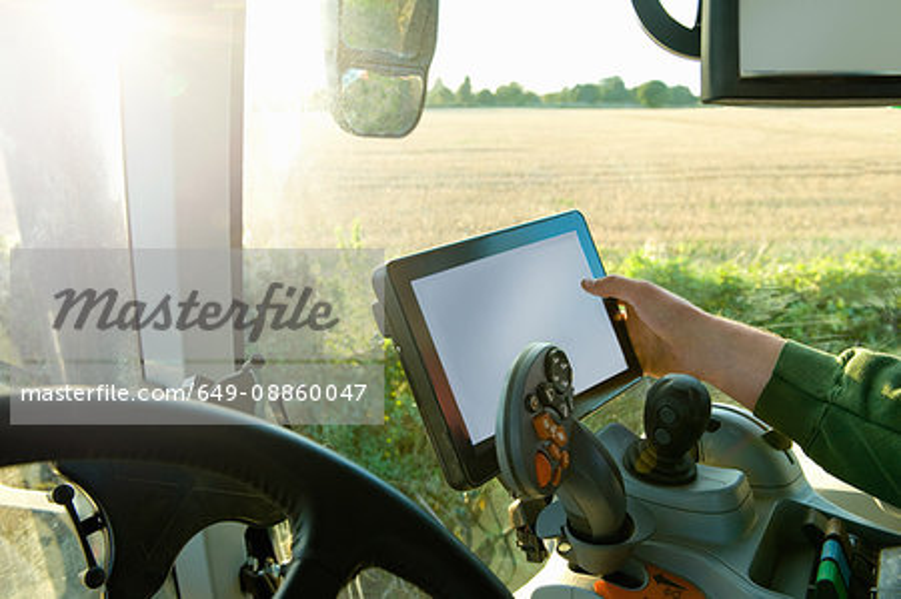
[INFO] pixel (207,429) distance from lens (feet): 3
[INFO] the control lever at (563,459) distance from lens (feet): 4
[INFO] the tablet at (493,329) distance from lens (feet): 5
